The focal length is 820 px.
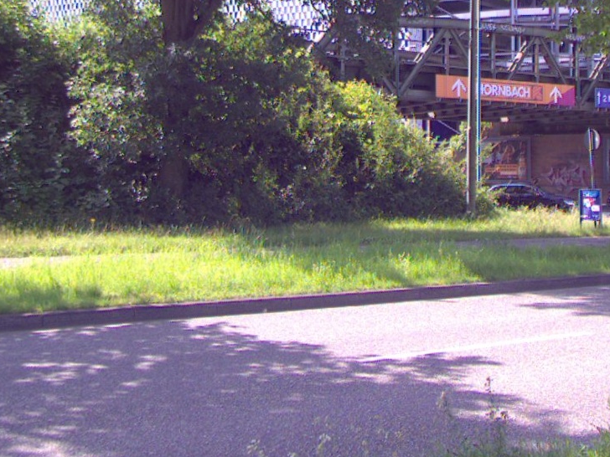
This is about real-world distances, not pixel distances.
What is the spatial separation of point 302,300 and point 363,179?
50.6ft

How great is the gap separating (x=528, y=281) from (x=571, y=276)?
94 centimetres

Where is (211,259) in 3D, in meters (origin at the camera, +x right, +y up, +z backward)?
(-1.37, -0.43, -12.18)

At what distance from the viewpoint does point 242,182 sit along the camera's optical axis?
23494mm

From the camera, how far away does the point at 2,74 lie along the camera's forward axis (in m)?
22.9

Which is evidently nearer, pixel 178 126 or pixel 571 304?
pixel 571 304

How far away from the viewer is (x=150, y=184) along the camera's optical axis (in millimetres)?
22194

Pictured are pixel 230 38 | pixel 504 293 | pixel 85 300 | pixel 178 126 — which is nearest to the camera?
pixel 85 300

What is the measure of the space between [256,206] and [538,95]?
22413mm

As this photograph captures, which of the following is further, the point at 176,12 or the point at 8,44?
the point at 8,44

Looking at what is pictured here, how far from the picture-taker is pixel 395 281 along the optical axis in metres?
11.2

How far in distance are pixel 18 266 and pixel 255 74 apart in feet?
40.8

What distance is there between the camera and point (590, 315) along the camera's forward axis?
9.36m

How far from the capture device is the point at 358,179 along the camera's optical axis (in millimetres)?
25994

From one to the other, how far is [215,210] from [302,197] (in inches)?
100

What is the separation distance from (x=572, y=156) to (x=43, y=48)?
36.2 m

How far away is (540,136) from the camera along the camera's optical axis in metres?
52.2

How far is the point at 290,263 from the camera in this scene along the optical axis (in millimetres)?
11572

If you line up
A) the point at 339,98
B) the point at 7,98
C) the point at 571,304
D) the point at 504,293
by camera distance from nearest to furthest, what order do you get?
the point at 571,304
the point at 504,293
the point at 7,98
the point at 339,98

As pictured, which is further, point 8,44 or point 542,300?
point 8,44

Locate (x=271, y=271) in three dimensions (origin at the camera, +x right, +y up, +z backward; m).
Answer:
(-0.45, -0.54, -10.99)

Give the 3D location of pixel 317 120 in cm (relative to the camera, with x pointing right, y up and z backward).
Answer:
(44, 342, -2699)

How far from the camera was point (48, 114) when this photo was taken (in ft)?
75.2
